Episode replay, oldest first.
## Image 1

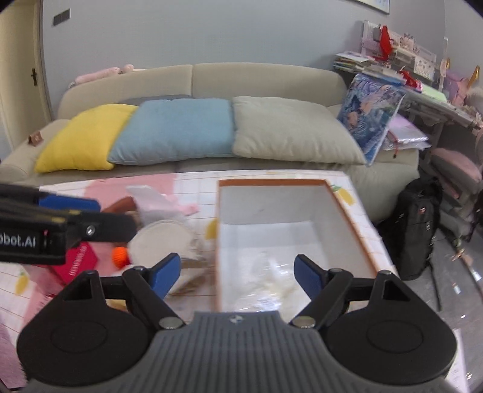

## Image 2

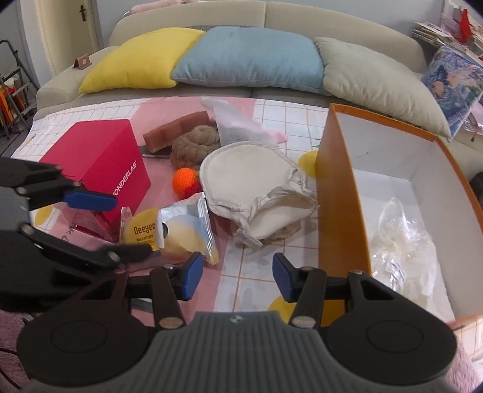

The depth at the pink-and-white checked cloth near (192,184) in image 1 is 59.9 centimetres.
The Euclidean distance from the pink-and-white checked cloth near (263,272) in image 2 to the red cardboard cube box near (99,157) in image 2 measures 22.4 centimetres.
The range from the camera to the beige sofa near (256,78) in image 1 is 117.5 centimetres.
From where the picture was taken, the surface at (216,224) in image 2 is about 29.3 centimetres away.
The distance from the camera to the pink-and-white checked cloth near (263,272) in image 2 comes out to 25.3 centimetres.
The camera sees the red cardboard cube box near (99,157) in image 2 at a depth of 21.2 centimetres.
